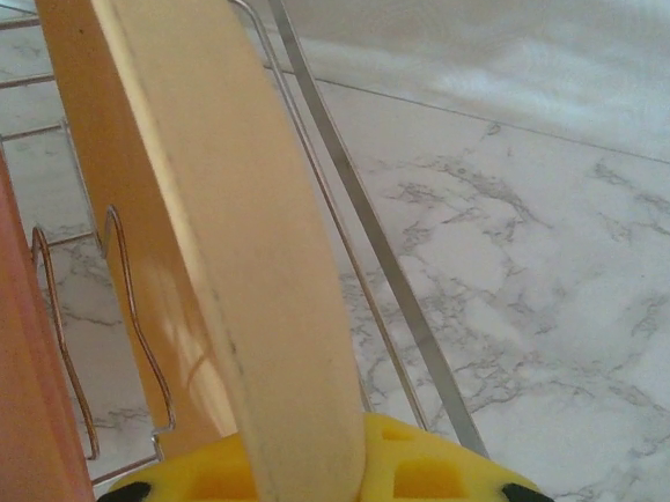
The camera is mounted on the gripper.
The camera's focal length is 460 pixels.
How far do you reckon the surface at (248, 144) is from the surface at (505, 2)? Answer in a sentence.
The actual distance between the surface at (248, 144) and the surface at (505, 2) is close to 225 mm.
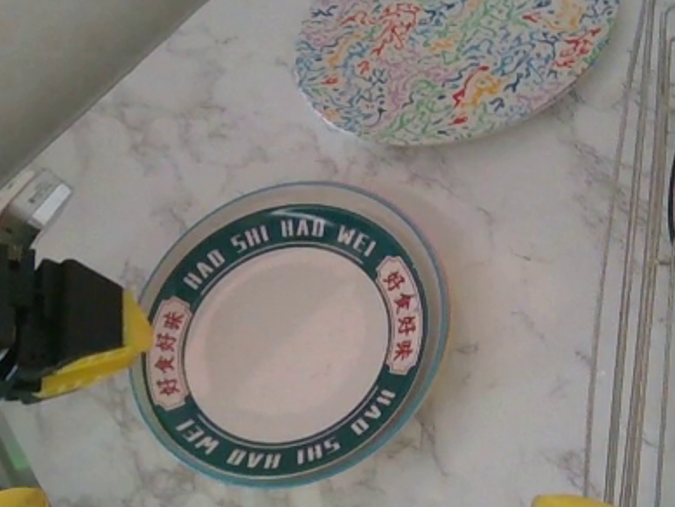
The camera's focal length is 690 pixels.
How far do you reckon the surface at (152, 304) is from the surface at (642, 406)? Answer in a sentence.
The actual distance between the surface at (152, 304) and the surface at (642, 406) is close to 298 mm.
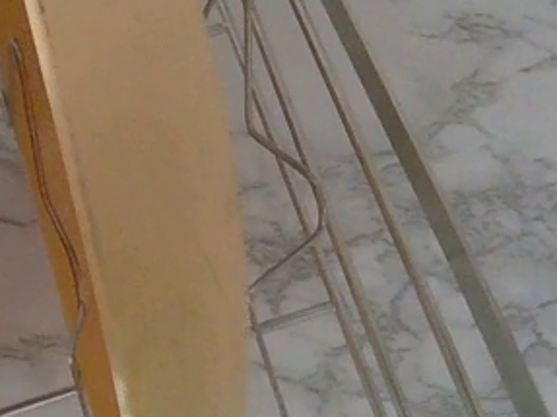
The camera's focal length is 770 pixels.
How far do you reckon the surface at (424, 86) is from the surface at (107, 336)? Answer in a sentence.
The actual distance between the surface at (424, 86) and the surface at (107, 336) is close to 236 mm.
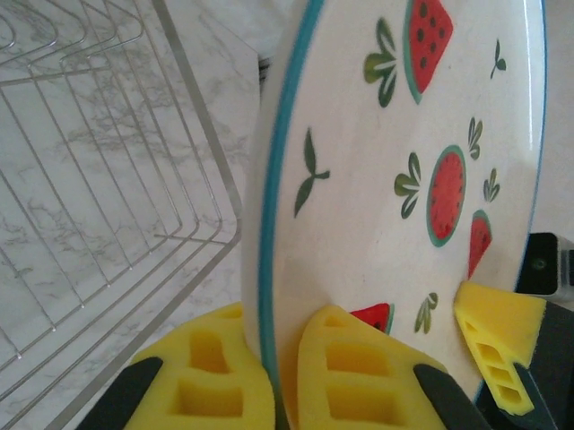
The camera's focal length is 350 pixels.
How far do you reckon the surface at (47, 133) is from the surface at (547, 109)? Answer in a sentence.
The actual distance between the surface at (47, 133) and the surface at (547, 109) is close to 647 mm.
